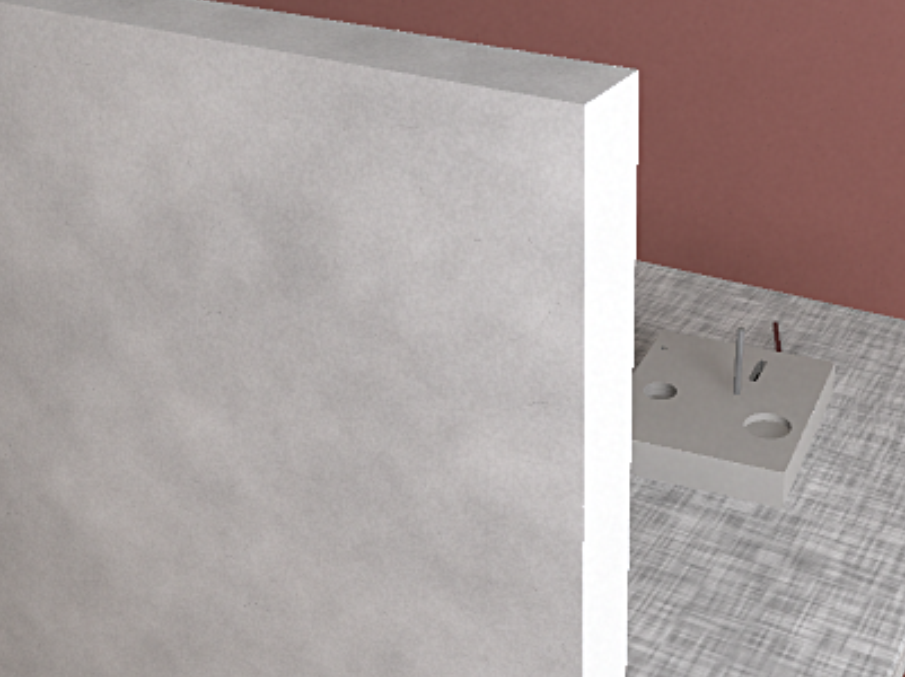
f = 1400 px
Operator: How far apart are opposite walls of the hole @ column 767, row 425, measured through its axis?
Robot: 2.9 cm.
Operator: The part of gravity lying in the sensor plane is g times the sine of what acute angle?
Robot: 61 deg.
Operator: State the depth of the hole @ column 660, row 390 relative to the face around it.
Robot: 0.9 cm.
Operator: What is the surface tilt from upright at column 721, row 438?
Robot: 90 deg.
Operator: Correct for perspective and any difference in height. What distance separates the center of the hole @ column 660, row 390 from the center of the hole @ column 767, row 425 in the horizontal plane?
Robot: 7.6 cm.
